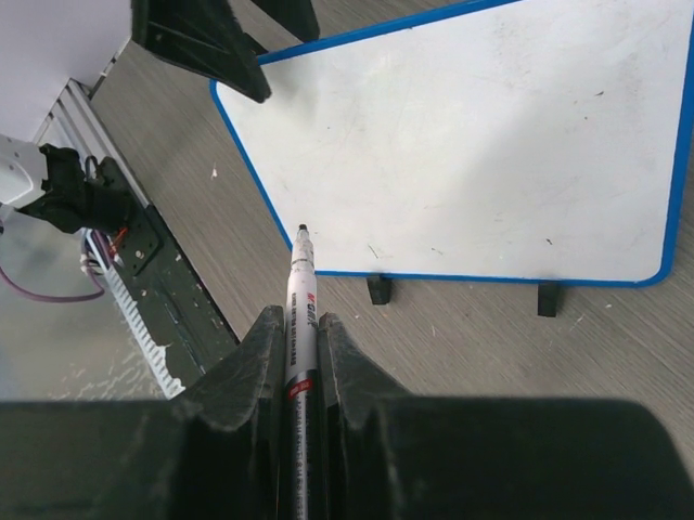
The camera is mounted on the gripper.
I need to know which of the spot at pixel (39,114) and the spot at pixel (614,298) is farther from the camera. the spot at pixel (39,114)
Say which is more distant from the camera: the spot at pixel (393,283) or the spot at pixel (423,208). the spot at pixel (393,283)
Please tell me whether the spot at pixel (133,299) or the spot at pixel (56,128) is farther from the camera. the spot at pixel (56,128)
So how far away from us is the spot at pixel (375,291) in this picture? Answer in millimetres. about 427 mm
